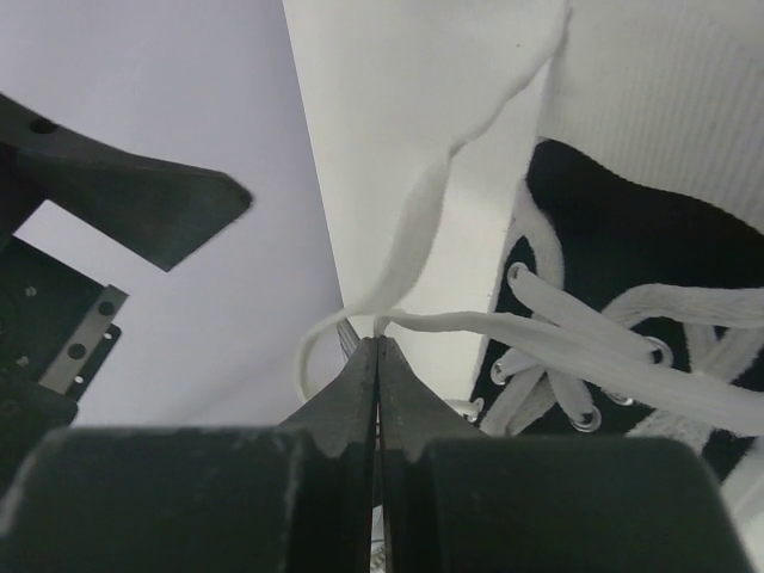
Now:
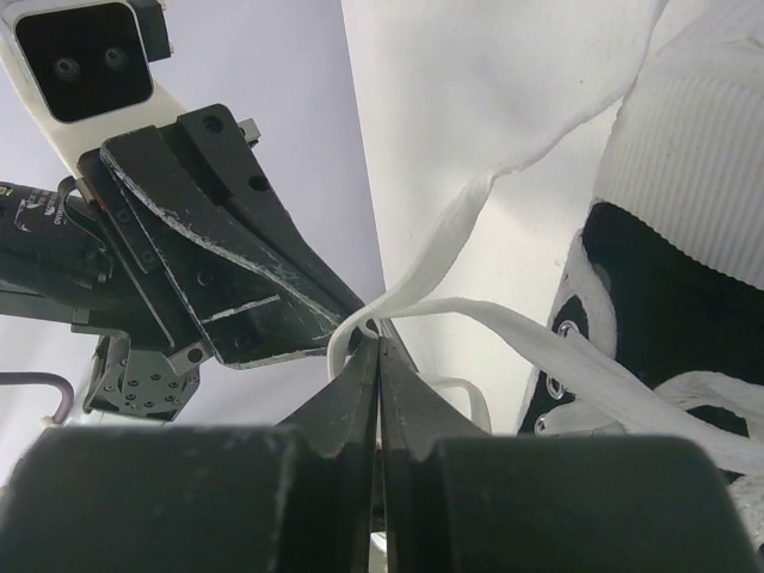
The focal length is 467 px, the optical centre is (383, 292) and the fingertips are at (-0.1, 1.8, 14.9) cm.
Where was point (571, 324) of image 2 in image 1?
[520, 264]
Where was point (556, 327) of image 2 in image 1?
[506, 271]
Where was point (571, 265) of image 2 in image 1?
[517, 208]
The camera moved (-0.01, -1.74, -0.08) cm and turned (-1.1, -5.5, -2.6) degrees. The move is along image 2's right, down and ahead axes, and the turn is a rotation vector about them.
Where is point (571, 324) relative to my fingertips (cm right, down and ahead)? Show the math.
Same point in image 1: (520, 264)
Lens distortion: small
Without the rotation = (520, 264) rotated by (1.1, 5.5, 2.6) degrees = (572, 261)
Parallax in y = 261 - 324 = -63 px
Pixels from centre = 261 - 292 = -31 px
Depth = (focal length * move down - pixels from centre * move ahead) / parallax = (467 * (-1.74) - (-31) * (-0.08)) / (-63) = (-812.58 - 2.48) / (-63) = -815.06 / (-63) = 12.9 cm
Right of the camera = (x - centre x) * depth / focal length = (571 - 383) * 12.9 / 467 = 5.2 cm
Down from the camera = (y - centre y) * depth / focal length = (324 - 292) * 12.9 / 467 = 0.9 cm
Offset = (right, down, depth) - fingertips = (5.2, 0.9, 12.9) - (-0.1, 1.8, 14.9) = (5.3, -0.9, -2.0) cm
Between the fingers? no
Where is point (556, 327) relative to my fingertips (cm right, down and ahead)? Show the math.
Same point in image 1: (506, 271)
Lens distortion: small
Without the rotation = (506, 271) rotated by (1.1, 5.5, 2.6) degrees = (557, 268)
Parallax in y = 268 - 327 = -59 px
Pixels from centre = 268 - 292 = -24 px
Depth = (focal length * move down - pixels from centre * move ahead) / parallax = (467 * (-1.74) - (-24) * (-0.08)) / (-59) = (-812.58 - 1.92) / (-59) = -814.5 / (-59) = 13.8 cm
Right of the camera = (x - centre x) * depth / focal length = (556 - 383) * 13.8 / 467 = 5.1 cm
Down from the camera = (y - centre y) * depth / focal length = (327 - 292) * 13.8 / 467 = 1.0 cm
Offset = (right, down, depth) - fingertips = (5.1, 1.0, 13.8) - (-0.1, 1.8, 14.9) = (5.2, -0.8, -1.1) cm
Between the fingers? no
